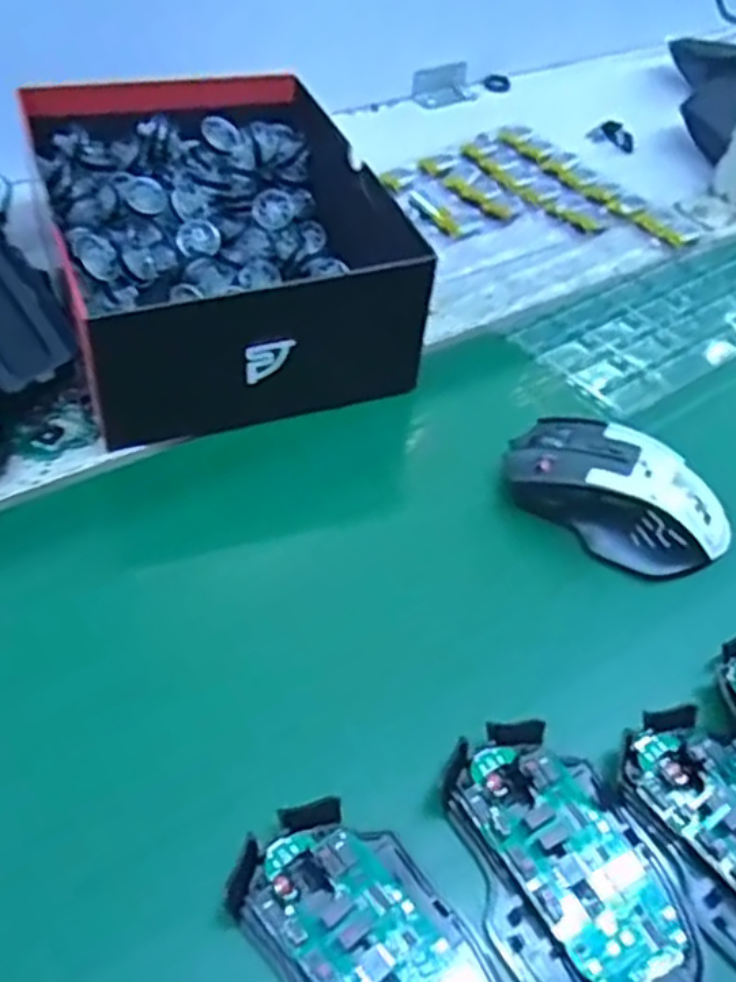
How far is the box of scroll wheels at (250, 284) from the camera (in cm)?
53.1
